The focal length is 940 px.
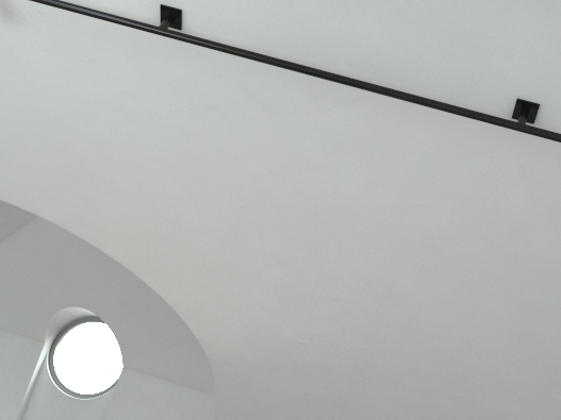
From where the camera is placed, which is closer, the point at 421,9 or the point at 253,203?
the point at 421,9

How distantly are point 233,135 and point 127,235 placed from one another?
1.21 metres

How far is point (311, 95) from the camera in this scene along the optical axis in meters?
5.02

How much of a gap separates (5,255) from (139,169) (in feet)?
11.5

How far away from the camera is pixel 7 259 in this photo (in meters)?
8.80

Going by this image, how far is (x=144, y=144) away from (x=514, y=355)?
8.41 ft

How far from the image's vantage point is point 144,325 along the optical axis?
8.69 meters

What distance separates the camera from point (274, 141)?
5.29 meters

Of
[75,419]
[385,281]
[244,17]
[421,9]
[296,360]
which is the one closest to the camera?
[421,9]

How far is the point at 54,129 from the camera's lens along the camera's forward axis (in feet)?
19.0

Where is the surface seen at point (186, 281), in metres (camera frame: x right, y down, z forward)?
(-0.61, 0.47, 6.22)

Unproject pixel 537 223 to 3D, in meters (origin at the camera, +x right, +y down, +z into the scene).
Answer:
(1.39, 0.07, 5.02)

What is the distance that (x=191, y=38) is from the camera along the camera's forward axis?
4.88 m

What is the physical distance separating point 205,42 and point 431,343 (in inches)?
92.6

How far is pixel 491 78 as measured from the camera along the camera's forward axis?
459 cm

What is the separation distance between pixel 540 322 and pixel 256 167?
6.22ft

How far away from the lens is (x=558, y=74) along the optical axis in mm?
4463

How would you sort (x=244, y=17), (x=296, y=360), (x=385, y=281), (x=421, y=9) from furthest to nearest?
(x=296, y=360)
(x=385, y=281)
(x=244, y=17)
(x=421, y=9)

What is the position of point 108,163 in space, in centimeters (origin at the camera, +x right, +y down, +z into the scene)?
(-103, -28, 581)

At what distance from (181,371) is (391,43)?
5013 mm

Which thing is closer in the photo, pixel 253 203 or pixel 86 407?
pixel 253 203

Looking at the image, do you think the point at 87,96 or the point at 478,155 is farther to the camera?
the point at 87,96

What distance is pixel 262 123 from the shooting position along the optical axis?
17.2ft
